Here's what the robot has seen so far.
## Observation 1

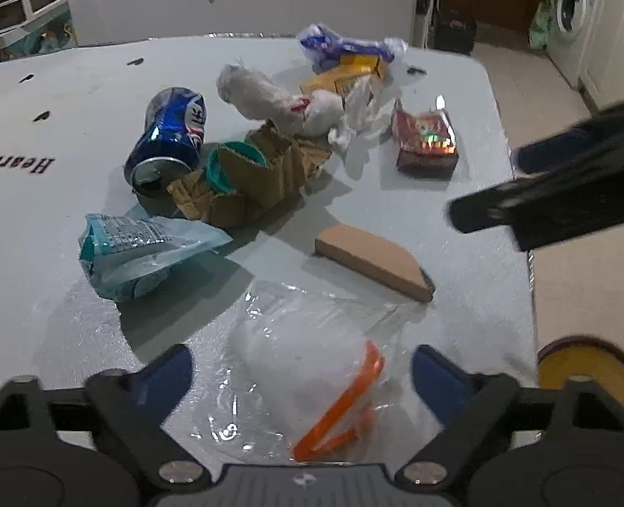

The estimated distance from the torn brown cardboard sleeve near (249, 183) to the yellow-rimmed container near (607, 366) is five hundred ninety-one millimetres.
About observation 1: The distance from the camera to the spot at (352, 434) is two hundred fourteen millimetres.
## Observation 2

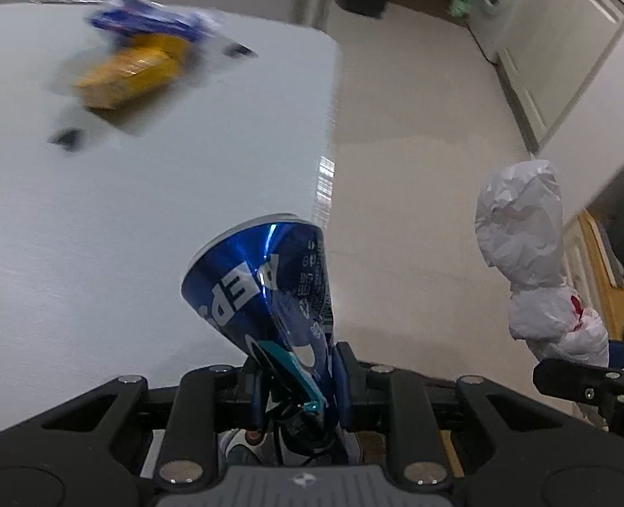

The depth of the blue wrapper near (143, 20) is three hundred seventeen millimetres.
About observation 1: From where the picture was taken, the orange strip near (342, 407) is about one hundred ninety millimetres away.
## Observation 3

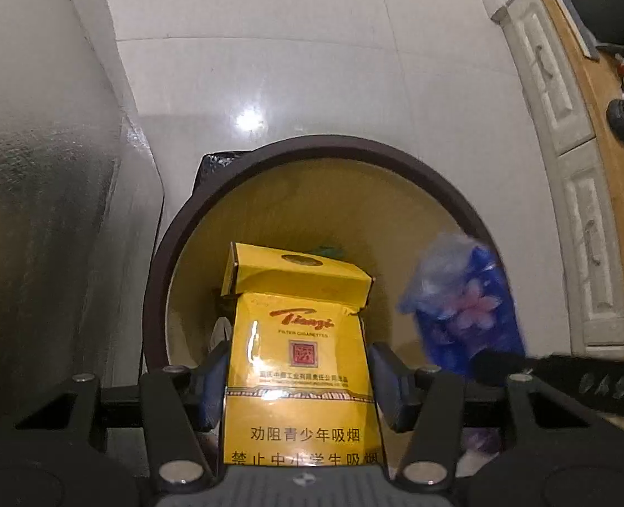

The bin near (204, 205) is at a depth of two hundred forty-three millimetres.
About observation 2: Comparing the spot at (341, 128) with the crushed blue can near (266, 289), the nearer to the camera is the crushed blue can near (266, 289).
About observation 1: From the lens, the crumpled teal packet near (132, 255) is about two hundred forty-seven millimetres away.
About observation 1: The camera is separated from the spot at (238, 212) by three hundred sixteen millimetres.
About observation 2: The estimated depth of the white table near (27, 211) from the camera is two hundred forty-six millimetres.
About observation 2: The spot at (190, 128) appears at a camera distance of three hundred fifteen millimetres.
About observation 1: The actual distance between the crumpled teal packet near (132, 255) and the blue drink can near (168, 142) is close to one hundred fifteen millimetres.
